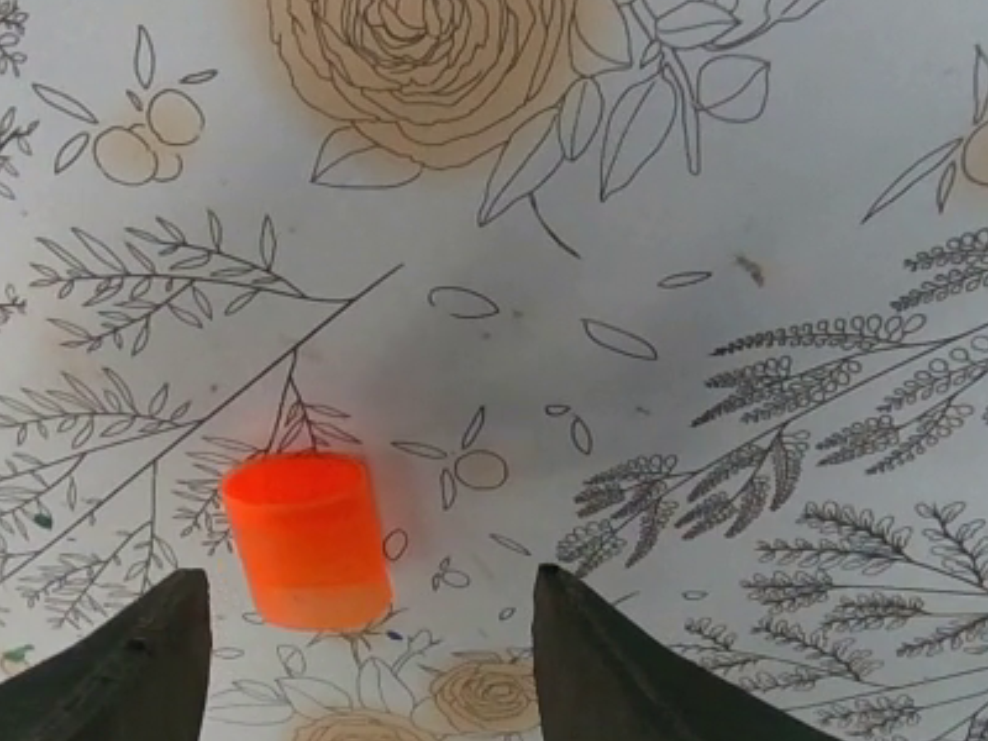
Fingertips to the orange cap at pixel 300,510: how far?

2.2 centimetres

